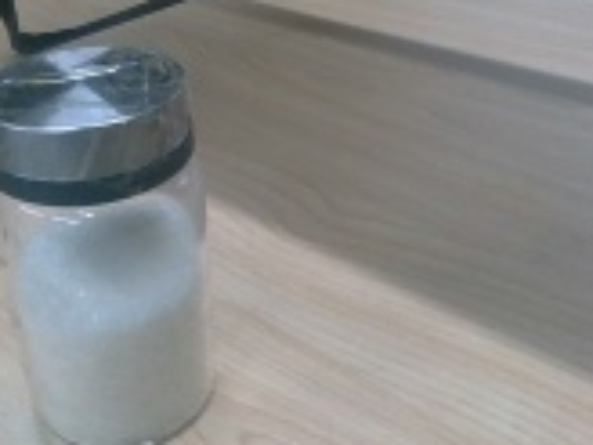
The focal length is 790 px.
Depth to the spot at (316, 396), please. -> approx. 27.7 cm
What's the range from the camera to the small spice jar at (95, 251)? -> approx. 21.4 cm
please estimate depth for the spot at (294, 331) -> approx. 30.5 cm
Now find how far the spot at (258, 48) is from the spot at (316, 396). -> approx. 34.3 cm
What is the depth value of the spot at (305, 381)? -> approx. 28.3 cm
